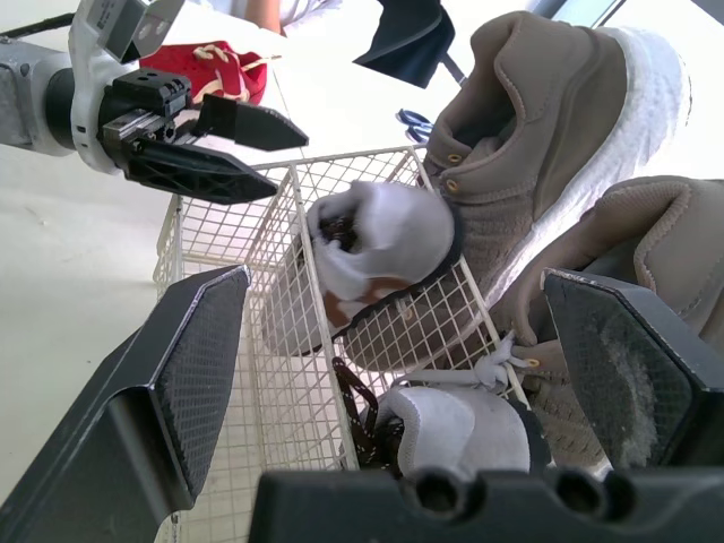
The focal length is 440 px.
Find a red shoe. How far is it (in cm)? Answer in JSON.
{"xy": [222, 72], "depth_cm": 46.7}
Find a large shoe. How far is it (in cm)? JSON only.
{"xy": [563, 108], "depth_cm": 21.6}
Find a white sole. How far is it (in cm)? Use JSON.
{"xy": [657, 104], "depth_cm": 21.8}
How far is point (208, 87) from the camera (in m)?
0.465
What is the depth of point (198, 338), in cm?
7.4
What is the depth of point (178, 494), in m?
0.068
